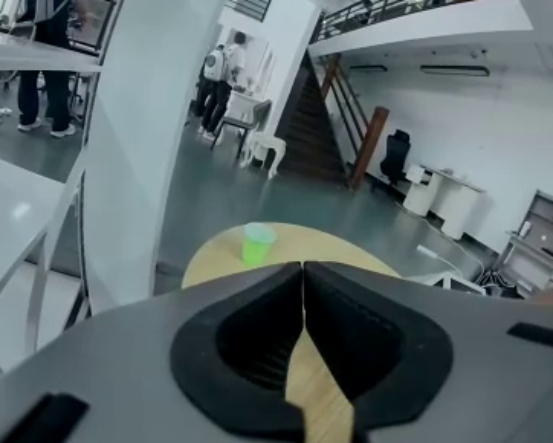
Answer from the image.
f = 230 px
What distance separates point 208,106 from the camera, in m? Format: JSON
Answer: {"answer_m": 3.00}
Work out how far point 384,255 is from point 182,194. Use m. Format: JSON
Answer: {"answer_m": 1.65}
How much distance separates the camera from point 512,139, in m? Format: JSON
Answer: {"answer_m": 2.04}
What's the depth of point 384,255 in this frame, in m? Format: JSON
Answer: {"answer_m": 1.84}
For point 182,194 and point 378,31, whose distance to the camera is larger? Format: JSON
Answer: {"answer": "point 378,31"}
Please report the distance between the lens and point 349,3. Use m. Format: JSON
Answer: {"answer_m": 4.54}
Report the depth value at point 433,158. Use m. Format: JSON
Answer: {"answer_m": 3.18}
